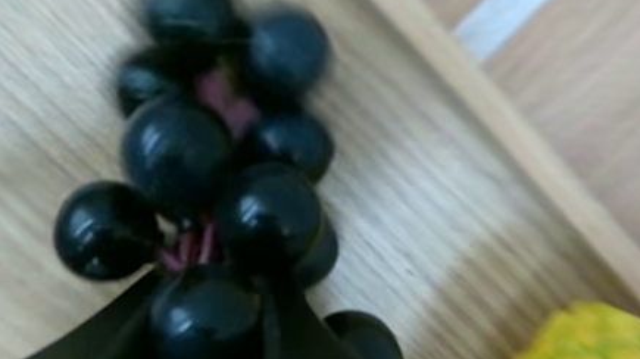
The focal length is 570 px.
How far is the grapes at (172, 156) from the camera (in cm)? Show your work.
Real span ≈ 1.9 cm
Edge pixels: (141, 190), (213, 114)
Span in the image = √((213 - 141)² + (190 - 114)²) = 105 px
Distance from the camera = focal length · real span / span in the image = 570 · 1.9 / 105 = 10.3 cm
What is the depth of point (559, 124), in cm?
15.4
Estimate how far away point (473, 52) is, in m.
0.149
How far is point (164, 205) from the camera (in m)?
0.105
